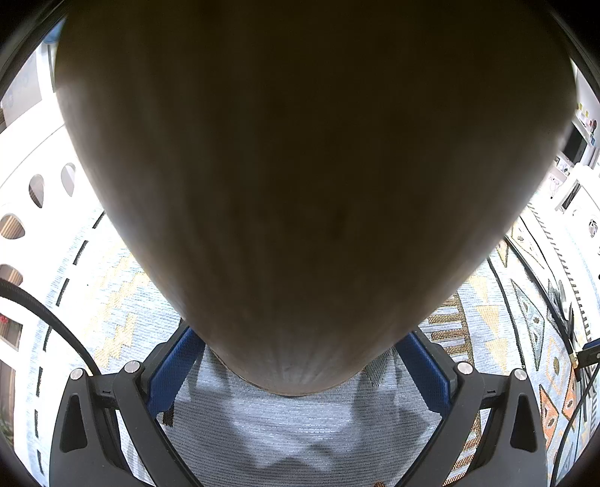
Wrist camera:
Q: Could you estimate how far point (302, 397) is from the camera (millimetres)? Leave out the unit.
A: 100
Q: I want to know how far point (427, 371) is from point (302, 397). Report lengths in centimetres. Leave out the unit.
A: 6.2
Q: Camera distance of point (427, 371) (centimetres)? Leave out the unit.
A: 7.4
